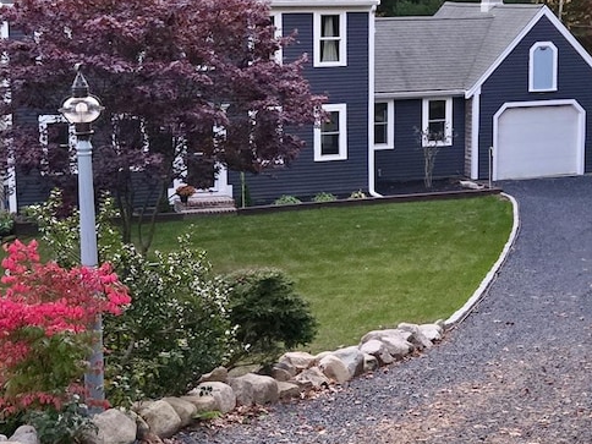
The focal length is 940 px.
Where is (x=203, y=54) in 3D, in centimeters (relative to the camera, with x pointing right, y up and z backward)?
(-137, 248, -1389)

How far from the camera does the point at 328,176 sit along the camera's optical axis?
23.5 metres

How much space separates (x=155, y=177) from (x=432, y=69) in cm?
1324

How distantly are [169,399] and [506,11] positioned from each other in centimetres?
2129

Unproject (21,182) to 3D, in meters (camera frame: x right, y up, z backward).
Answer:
(-6.06, 0.86, -20.72)

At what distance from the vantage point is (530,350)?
1100cm

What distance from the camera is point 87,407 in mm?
7362

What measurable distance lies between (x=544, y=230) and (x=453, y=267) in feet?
11.7

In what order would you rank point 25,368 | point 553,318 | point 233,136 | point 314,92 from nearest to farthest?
point 25,368 < point 553,318 < point 233,136 < point 314,92

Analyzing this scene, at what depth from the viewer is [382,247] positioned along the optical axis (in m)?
17.9

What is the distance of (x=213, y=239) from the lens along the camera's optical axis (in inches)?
740

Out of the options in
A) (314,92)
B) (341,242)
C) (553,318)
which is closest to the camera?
(553,318)

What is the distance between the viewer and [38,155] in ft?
46.3

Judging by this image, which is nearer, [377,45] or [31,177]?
[31,177]

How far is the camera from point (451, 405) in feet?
29.5

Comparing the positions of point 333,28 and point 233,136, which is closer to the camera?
point 233,136

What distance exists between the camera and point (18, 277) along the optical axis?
746 centimetres

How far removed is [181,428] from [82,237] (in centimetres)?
192

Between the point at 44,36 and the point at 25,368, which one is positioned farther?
the point at 44,36

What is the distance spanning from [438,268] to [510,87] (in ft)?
35.3

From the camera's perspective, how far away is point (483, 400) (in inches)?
358

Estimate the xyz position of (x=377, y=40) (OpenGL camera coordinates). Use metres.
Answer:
(2.24, 4.99, -25.88)

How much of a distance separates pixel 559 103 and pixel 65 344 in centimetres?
2128
